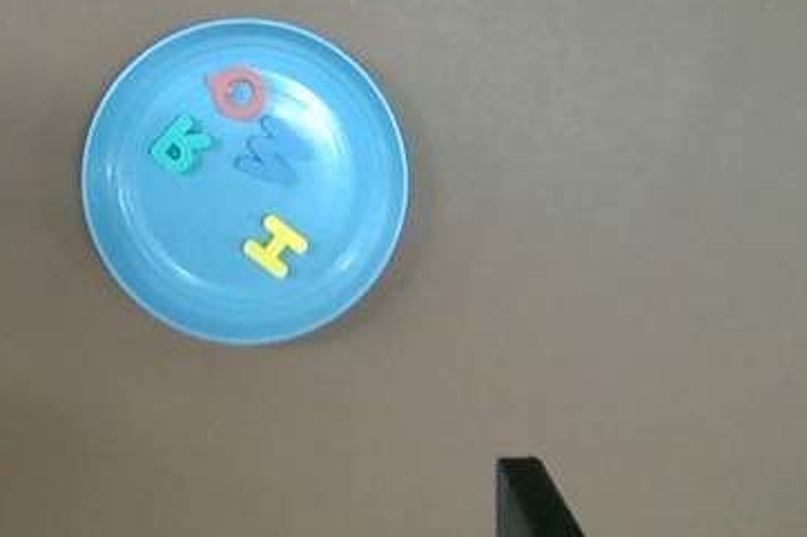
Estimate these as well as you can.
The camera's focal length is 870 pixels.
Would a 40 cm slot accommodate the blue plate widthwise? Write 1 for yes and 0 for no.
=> 1
